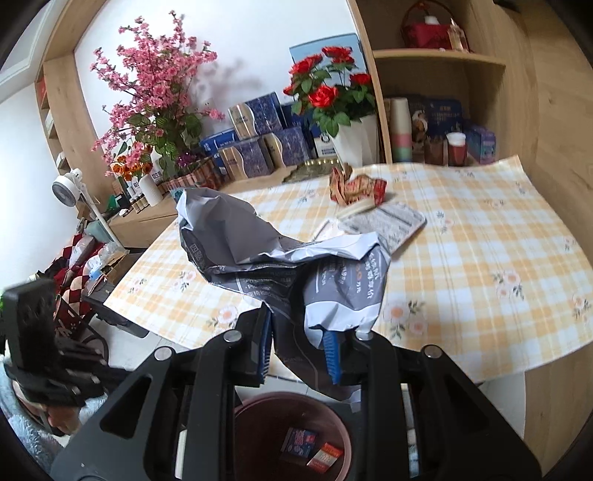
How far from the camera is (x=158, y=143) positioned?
0.990m

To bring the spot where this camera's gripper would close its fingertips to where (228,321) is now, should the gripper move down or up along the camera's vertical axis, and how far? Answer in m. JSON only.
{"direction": "down", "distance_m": 0.102}

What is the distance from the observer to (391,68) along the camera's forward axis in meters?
0.646

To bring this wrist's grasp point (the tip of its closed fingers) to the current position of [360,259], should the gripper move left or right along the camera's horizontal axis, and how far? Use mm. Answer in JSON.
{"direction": "right", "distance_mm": 24}

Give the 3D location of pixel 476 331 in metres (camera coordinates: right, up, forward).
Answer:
(0.233, -0.123, 0.208)

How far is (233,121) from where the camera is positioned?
2.755 feet

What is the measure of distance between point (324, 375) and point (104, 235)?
2.062m

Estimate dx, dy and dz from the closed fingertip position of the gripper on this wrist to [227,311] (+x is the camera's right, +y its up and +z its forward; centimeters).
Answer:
(-11.9, -9.0, 23.3)

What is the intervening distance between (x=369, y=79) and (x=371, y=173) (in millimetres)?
282

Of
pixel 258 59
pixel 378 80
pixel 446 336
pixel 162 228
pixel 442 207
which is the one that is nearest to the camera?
pixel 446 336

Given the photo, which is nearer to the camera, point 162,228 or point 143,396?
point 143,396

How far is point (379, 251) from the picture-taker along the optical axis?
3.31 inches

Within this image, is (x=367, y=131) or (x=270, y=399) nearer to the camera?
(x=270, y=399)

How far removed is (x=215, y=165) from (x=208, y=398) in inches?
41.82

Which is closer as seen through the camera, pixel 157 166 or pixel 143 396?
pixel 143 396

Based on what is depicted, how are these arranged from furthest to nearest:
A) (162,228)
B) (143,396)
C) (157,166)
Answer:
(157,166) > (162,228) > (143,396)

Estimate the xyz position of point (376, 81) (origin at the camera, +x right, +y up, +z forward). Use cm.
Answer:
(20.4, 40.1, 46.0)

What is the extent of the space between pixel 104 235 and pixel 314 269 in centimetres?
205.8

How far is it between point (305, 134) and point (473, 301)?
0.820 metres

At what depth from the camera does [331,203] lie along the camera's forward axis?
55.1cm

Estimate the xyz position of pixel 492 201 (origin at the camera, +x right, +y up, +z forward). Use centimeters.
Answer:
(45.5, 8.4, 38.4)

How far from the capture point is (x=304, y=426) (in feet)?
1.407

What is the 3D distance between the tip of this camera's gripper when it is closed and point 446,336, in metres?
0.228

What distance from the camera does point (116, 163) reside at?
1.021m

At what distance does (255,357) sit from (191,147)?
1.270 meters

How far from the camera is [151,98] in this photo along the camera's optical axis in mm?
761

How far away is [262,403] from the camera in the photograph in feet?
1.190
